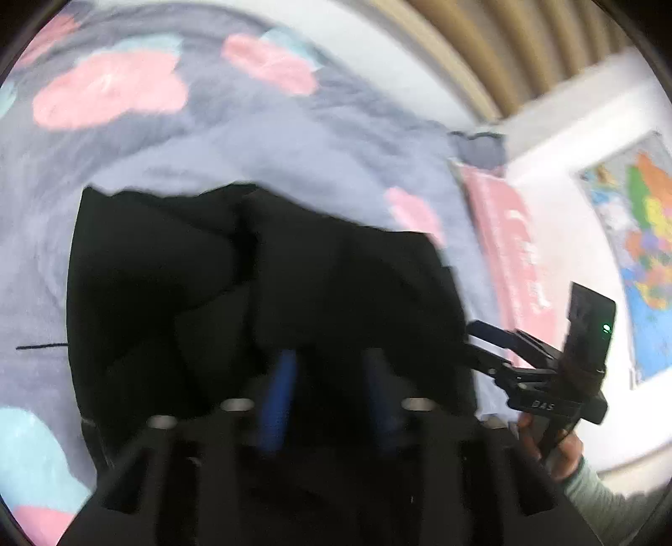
Guess how far point (x=506, y=157) is from the lens.
A: 202mm
B: 109mm
C: 695mm
D: 375mm
C
What's the camera's distance to point (x=233, y=84)?
A: 389mm
B: 274mm
B
am i right that point (x=381, y=111) is further from camera than point (x=376, y=261)
A: No
B: Yes
B
Please tell me the depth of point (x=292, y=165) as seen from the camera.
A: 297mm
B: 151mm
A
which one is more distant point (x=439, y=159) or point (x=228, y=127)
A: point (x=439, y=159)
B: point (x=228, y=127)
A
Next, the distance between point (x=376, y=261) and point (x=439, y=159).
A: 355mm
B: 629mm
B
